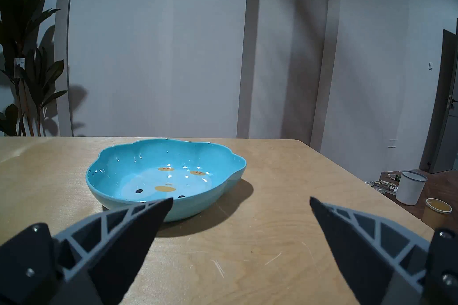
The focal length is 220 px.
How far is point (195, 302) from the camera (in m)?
0.166
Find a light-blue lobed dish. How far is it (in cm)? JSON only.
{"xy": [146, 170], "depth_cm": 38.8}
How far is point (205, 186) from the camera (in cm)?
35.9
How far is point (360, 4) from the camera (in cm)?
163.6
